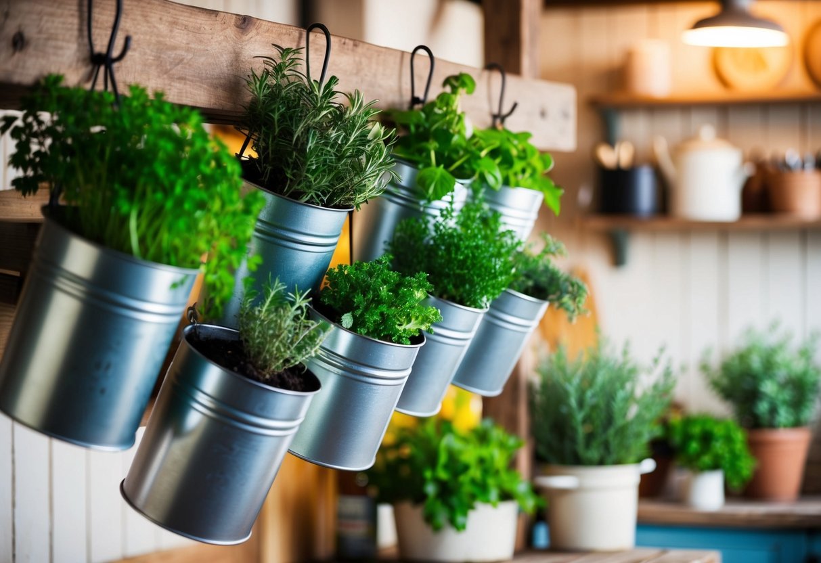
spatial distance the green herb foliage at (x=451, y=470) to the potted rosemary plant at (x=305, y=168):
75 centimetres
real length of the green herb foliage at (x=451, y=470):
22 centimetres
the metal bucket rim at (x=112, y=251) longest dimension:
14 centimetres
